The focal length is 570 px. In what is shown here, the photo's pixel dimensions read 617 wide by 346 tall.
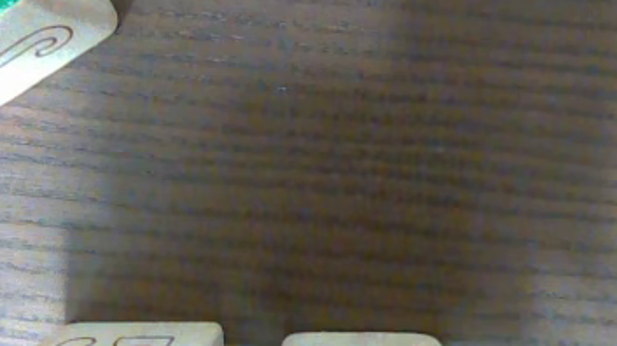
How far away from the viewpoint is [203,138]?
0.340 feet

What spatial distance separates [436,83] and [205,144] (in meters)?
0.042

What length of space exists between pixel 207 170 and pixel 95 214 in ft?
0.073

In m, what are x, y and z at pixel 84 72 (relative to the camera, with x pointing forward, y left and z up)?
(0.104, 0.039, 0.018)

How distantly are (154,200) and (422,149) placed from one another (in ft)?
0.161

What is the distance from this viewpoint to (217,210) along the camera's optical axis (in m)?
0.105

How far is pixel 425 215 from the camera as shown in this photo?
0.102 metres

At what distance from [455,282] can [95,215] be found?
67mm

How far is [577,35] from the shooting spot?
0.317 feet

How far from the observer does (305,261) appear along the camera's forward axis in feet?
0.343

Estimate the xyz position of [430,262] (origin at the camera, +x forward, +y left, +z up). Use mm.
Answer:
(103, -23, -17)

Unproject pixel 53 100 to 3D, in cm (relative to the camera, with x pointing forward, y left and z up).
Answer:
(10.5, 4.5, 1.3)

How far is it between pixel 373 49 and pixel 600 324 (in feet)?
0.218

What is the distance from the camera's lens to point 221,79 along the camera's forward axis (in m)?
0.102

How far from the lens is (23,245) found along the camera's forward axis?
108 millimetres

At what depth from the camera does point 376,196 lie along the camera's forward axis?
10.2 cm

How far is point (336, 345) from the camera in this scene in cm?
9.6
